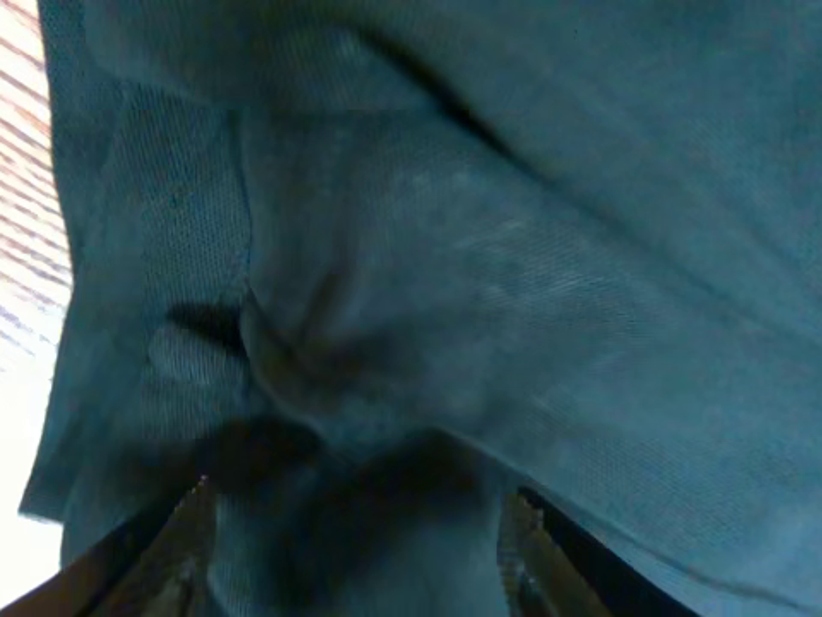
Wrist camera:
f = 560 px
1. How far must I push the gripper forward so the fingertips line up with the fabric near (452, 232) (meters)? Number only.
0.041
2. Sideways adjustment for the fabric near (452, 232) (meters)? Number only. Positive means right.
+0.020
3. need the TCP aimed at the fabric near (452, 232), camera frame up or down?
up
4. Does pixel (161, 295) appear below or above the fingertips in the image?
above
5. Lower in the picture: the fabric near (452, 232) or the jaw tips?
the jaw tips
